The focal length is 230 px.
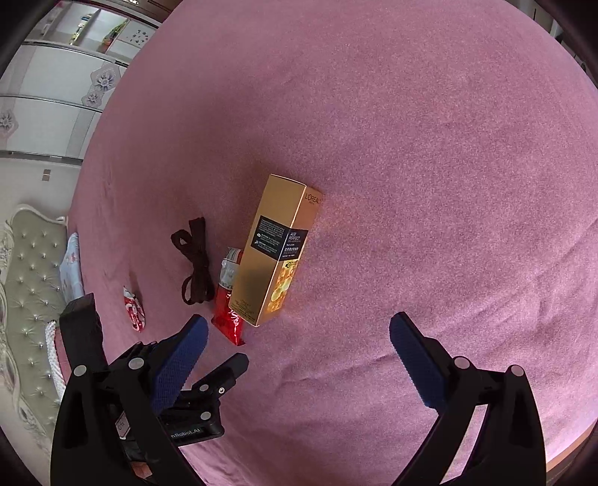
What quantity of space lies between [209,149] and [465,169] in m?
0.291

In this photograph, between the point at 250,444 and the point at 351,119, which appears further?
the point at 250,444

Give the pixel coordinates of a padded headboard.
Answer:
(30,280)

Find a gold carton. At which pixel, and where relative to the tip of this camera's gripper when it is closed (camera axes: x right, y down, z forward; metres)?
[277,254], offset (-0.018, -0.033, 0.053)

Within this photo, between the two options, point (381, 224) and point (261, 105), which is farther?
point (261, 105)

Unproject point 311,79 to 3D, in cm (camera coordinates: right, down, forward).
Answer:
(1.5, -18.3, 19.6)

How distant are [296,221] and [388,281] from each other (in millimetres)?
88

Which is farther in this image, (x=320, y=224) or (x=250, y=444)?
(x=250, y=444)

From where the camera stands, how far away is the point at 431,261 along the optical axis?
6.15 inches

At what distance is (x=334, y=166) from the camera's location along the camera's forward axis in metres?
0.191

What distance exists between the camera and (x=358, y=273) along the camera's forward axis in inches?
7.29

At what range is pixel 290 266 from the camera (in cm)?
20.2

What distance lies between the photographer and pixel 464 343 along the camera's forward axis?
14.0 centimetres

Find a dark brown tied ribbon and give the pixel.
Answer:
[194, 262]

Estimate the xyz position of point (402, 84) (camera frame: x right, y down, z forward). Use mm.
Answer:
(96, -153, 154)

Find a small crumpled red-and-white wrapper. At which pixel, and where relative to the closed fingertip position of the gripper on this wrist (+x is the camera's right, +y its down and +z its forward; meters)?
(133, 310), offset (-0.321, 0.080, 0.223)

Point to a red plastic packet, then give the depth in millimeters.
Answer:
[228,318], 230 millimeters

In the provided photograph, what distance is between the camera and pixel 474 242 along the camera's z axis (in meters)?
0.138

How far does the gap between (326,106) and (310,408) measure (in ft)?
1.026

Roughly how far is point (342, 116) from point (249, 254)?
0.153 meters

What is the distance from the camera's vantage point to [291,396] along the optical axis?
21.8 cm

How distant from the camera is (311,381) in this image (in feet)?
0.677
